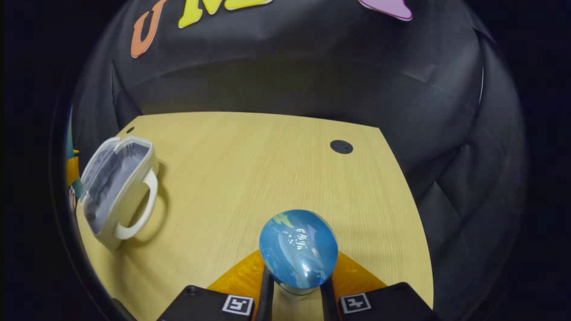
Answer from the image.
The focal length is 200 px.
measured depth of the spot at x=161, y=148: 46.6 centimetres
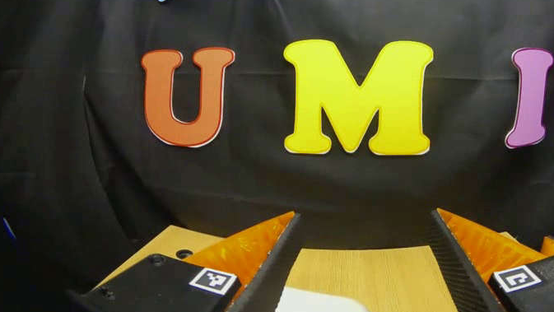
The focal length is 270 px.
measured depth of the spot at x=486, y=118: 47.5 centimetres
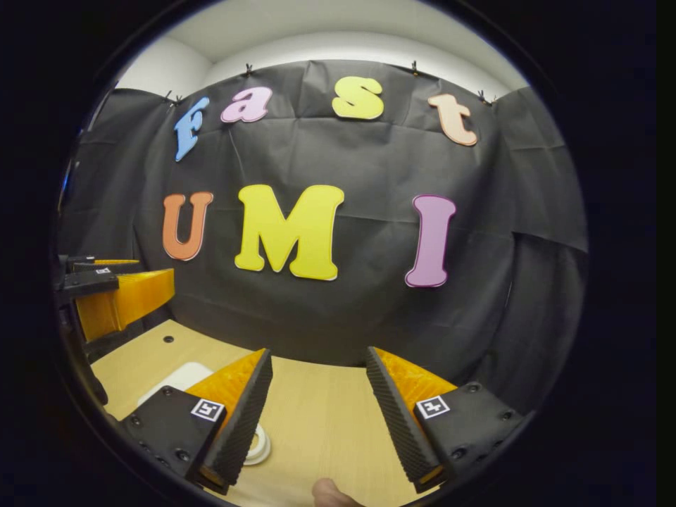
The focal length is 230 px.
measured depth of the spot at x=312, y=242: 67.8 centimetres
